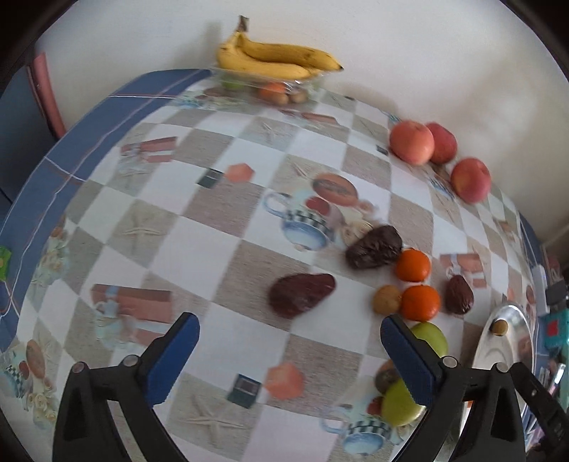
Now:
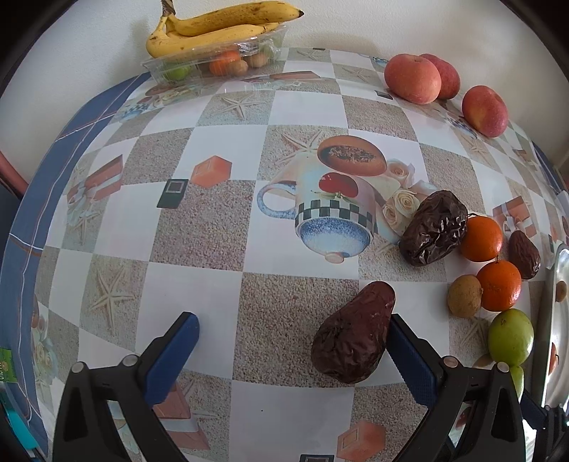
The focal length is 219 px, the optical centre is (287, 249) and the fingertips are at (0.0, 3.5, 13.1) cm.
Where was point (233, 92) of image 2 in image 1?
[270, 119]
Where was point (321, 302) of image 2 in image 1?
[283, 270]
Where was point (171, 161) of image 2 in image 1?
[214, 156]
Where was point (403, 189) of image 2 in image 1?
[363, 220]
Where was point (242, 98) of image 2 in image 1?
[274, 127]
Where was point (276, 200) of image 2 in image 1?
[275, 204]
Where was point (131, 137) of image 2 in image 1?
[186, 125]
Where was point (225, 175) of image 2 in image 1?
[248, 178]
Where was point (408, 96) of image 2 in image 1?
[401, 155]
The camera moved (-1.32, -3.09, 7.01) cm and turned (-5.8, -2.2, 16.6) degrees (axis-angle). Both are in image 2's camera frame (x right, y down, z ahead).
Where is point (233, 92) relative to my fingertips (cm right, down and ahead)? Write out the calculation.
In image 1: (270, 119)
Lens distortion: too large to triangulate
Depth by eye ≈ 18.6 cm
Right of the camera ≈ -5.9 cm
Down from the camera ≈ -17.0 cm
From the fingertips = (right, down, depth) − fingertips = (-5.9, -17.0, 18.6) − (0.0, 3.5, 13.1) = (-5.9, -20.5, 5.5) cm
Between the fingers? no
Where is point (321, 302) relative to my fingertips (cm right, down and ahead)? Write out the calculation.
In image 1: (283, 270)
Lens distortion: small
Without the rotation = (283, 270) rotated by (5.8, 2.2, -16.6) degrees = (294, 247)
Shift in y = 247 − 302 = -55 px
Pixels from centre = 247 − 249 = -2 px
Depth = (focal length × move down − pixels from centre × move ahead) ÷ shift = (219 × (-3.09) − (-2) × 7.01) ÷ (-55) = (-676.71 − (-14.02)) ÷ (-55) = -662.69 ÷ (-55) = 12.0 cm
Right of the camera = (x − centre x) × depth ÷ focal length = (321 − 287) × 12.0 ÷ 219 = 1.9 cm
Down from the camera = (y − centre y) × depth ÷ focal length = (302 − 249) × 12.0 ÷ 219 = 2.9 cm
From the fingertips = (right, down, depth) − fingertips = (1.9, 2.9, 12.0) − (0.0, 3.5, 13.1) = (1.9, -0.6, -1.1) cm
Between the fingers? yes
